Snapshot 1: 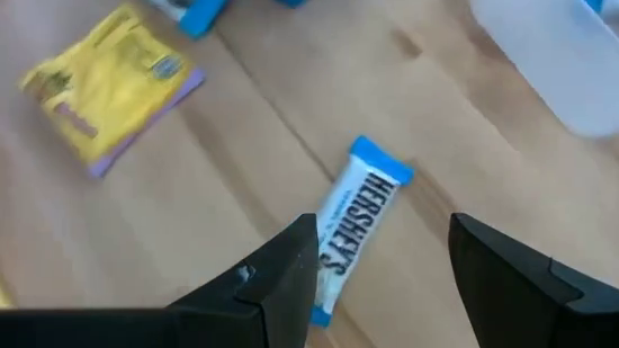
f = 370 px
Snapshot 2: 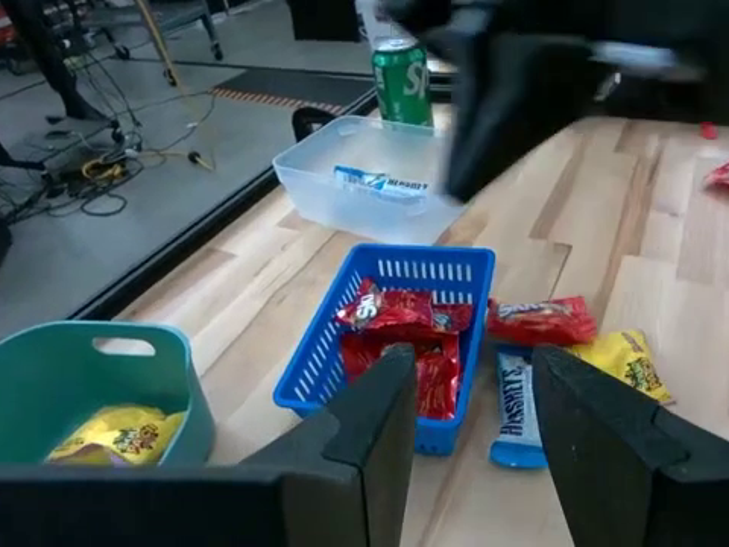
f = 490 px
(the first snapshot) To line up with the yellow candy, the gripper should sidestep left.
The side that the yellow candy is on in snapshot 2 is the right.
